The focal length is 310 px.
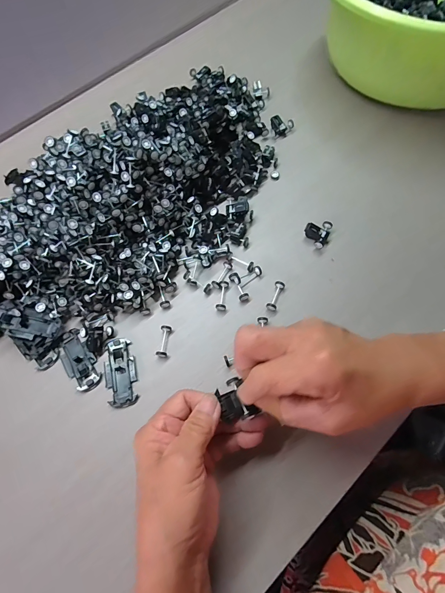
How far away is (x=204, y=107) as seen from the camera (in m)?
0.390

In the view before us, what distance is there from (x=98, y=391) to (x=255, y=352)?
177mm

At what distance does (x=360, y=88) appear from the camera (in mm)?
424

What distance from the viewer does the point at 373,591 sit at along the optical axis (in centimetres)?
22.0

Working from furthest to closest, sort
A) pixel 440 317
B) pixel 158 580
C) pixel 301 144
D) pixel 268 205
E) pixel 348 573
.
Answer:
pixel 301 144 → pixel 268 205 → pixel 440 317 → pixel 348 573 → pixel 158 580

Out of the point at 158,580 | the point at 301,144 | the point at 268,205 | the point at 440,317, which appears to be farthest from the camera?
the point at 301,144

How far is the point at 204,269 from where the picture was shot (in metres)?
0.352

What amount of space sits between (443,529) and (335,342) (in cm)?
15.3

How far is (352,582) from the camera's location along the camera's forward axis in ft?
0.849

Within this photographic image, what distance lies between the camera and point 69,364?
1.025 ft

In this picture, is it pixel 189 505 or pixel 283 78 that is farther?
pixel 283 78

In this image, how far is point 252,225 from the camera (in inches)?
14.63

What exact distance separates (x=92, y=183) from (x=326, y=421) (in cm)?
30.5

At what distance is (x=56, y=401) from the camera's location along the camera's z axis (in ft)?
0.981

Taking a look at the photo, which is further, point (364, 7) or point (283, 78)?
point (283, 78)

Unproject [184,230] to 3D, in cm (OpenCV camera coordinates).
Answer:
(-4.3, -7.5, 35.5)

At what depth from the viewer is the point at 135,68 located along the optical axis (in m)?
0.487

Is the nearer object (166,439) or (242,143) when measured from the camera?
(166,439)

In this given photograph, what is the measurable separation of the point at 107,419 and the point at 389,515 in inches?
10.72

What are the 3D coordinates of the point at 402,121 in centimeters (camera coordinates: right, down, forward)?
(24.3, -23.6, 42.1)

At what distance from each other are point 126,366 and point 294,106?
1.328 feet

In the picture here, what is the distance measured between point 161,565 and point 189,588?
0.027m

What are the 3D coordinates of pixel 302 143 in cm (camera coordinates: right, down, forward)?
(10.8, -20.7, 42.5)
